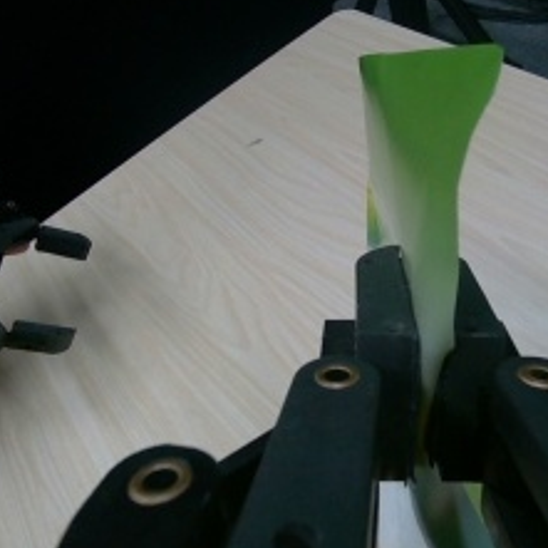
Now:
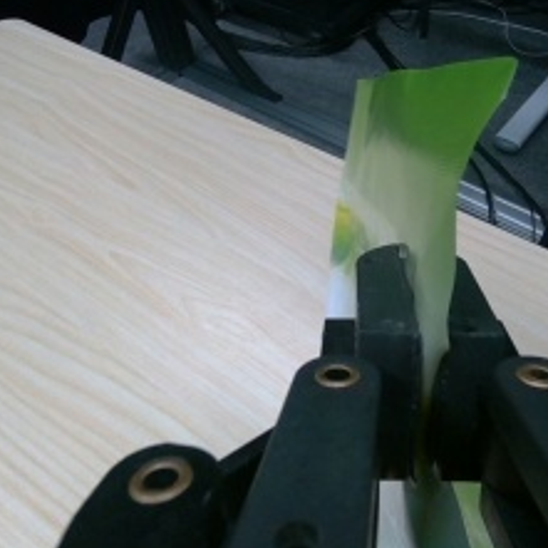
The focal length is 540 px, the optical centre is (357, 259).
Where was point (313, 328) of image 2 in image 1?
out of view
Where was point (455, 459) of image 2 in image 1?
on the gripper
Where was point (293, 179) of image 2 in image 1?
out of view
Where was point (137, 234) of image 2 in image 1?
[524, 220]
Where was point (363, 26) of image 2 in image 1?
out of view
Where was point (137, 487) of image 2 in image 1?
on the gripper
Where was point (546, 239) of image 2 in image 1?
out of view
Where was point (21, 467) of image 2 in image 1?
hidden
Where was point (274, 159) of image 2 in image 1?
out of view
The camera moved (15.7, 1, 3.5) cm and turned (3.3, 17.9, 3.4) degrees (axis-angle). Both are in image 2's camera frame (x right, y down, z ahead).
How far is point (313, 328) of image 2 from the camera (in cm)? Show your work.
Same point in image 1: out of view, so can't triangulate
Depth by eye ≈ 34.4 cm
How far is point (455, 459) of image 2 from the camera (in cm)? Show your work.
Same point in image 1: it moves with the camera, so can't triangulate
Depth by eye ≈ 8.2 cm
